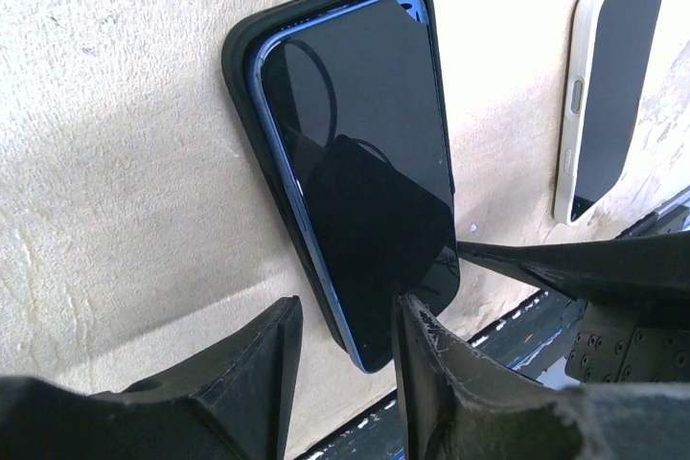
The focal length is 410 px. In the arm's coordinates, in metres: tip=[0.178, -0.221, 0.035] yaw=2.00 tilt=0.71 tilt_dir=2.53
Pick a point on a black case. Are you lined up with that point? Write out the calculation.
Black case: at (240, 86)
Going straight down, the gripper lands at: (325, 282)
Gap right in the picture ≈ -0.022 m
Gap up in the picture ≈ 0.074 m
Picture right, in the arm's axes = (cos(yaw), sin(yaw)) = (cos(2.00), sin(2.00)) = (-0.416, 0.909)
Picture up, in the arm's axes = (-sin(yaw), cos(yaw)) = (-0.909, -0.416)
Move = gap right × picture right + gap up × picture up = -0.022 × (-0.416, 0.909) + 0.074 × (-0.909, -0.416) = (-0.058, -0.051) m
New position = tip + move = (0.178, -0.221) + (-0.058, -0.051) = (0.120, -0.272) m
Distance to move = √((-0.058)² + (-0.051)²) = 0.077 m
Lined up (within 0.02 m)? 0.077 ≥ 0.02, so no
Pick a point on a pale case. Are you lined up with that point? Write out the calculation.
Pale case: at (609, 96)
Going straight down, the gripper lands at: (325, 282)
Gap right in the picture ≈ 0.199 m
Gap up in the picture ≈ 0.051 m
Picture right, in the arm's axes = (cos(yaw), sin(yaw)) = (cos(2.00), sin(2.00)) = (-0.416, 0.909)
Picture up, in the arm's axes = (-sin(yaw), cos(yaw)) = (-0.909, -0.416)
Move = gap right × picture right + gap up × picture up = 0.199 × (-0.416, 0.909) + 0.051 × (-0.909, -0.416) = (-0.129, 0.160) m
New position = tip + move = (0.178, -0.221) + (-0.129, 0.160) = (0.049, -0.061) m
Distance to move = √((-0.129)² + 0.160²) = 0.206 m
Lined up (within 0.02 m)? 0.206 ≥ 0.02, so no
